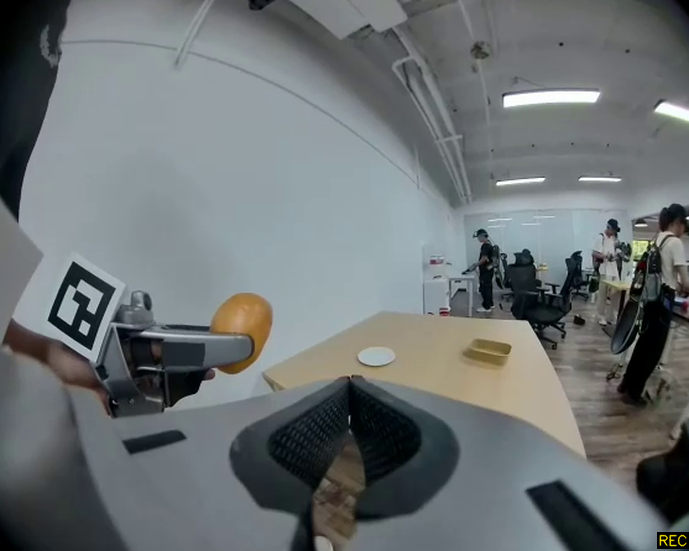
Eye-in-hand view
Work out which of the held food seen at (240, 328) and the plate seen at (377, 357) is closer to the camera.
the held food
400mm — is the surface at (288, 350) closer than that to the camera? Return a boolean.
false
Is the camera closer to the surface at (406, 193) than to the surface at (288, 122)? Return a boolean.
false
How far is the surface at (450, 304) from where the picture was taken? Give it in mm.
around 3775mm
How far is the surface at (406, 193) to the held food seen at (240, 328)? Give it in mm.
around 2122mm
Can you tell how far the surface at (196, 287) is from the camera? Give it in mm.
around 513mm
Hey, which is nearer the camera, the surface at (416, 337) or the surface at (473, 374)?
the surface at (473, 374)
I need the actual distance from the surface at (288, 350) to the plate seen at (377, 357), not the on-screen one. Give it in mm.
around 386mm
